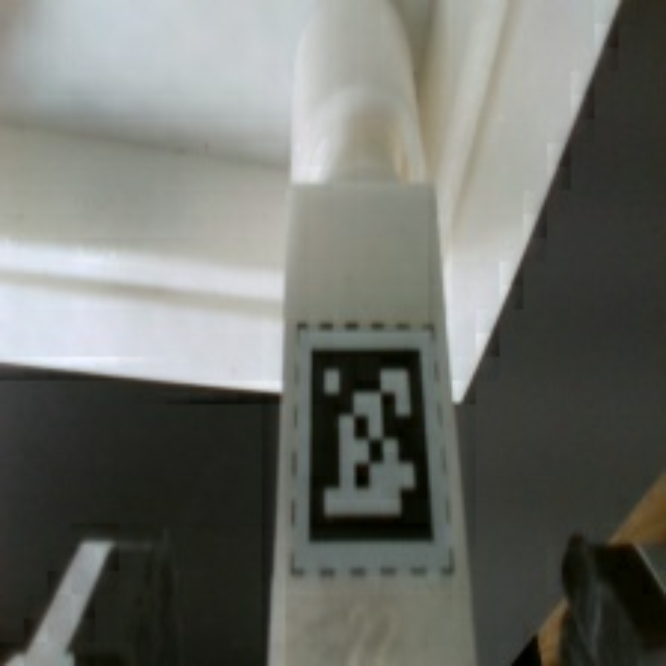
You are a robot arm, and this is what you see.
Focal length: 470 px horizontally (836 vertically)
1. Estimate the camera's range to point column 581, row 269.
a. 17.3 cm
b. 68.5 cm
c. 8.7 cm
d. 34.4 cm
a
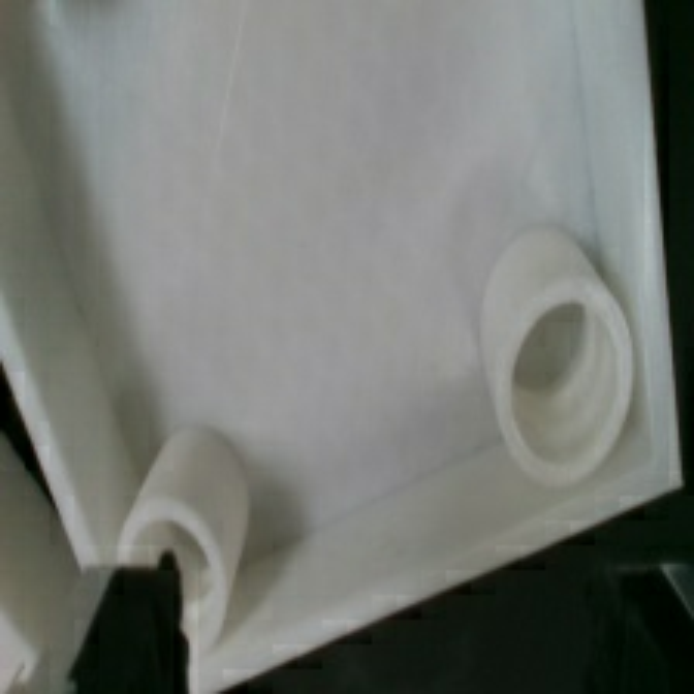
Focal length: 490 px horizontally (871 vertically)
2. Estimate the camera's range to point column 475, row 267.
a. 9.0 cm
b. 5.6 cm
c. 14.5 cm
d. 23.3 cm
c
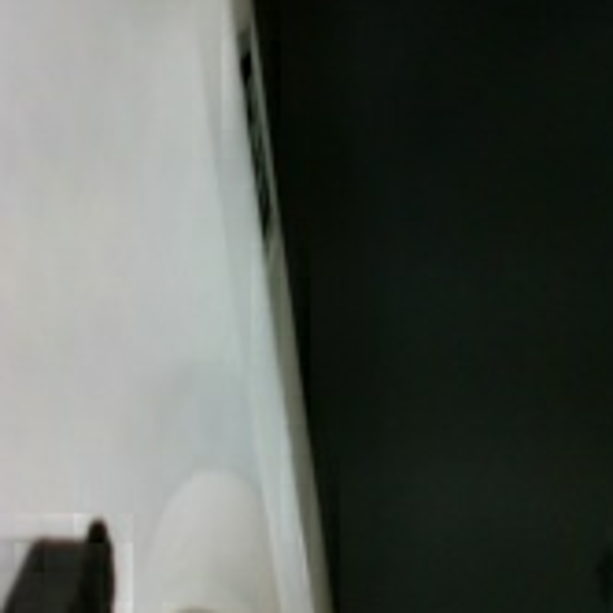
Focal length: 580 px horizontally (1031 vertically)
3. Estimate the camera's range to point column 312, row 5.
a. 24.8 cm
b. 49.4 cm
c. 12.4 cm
c
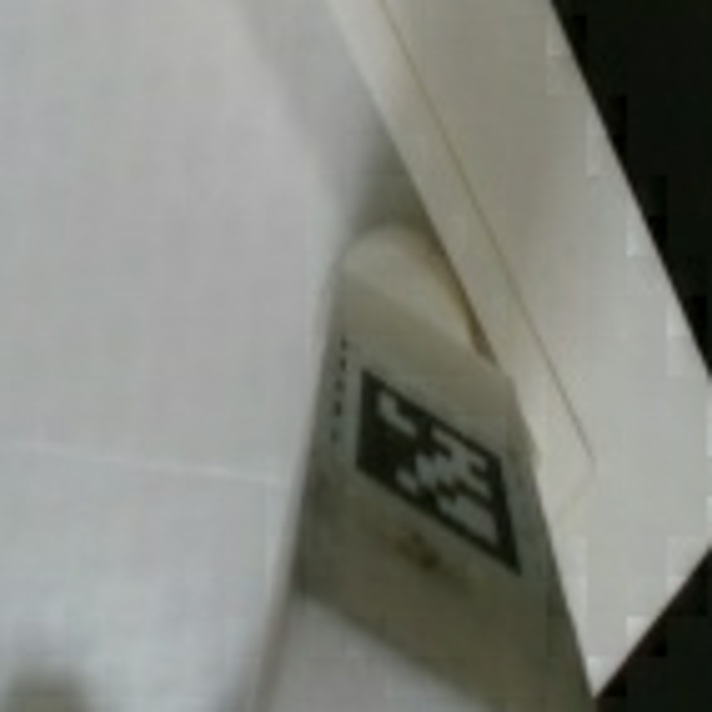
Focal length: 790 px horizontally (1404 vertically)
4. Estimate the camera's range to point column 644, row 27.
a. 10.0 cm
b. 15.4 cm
b
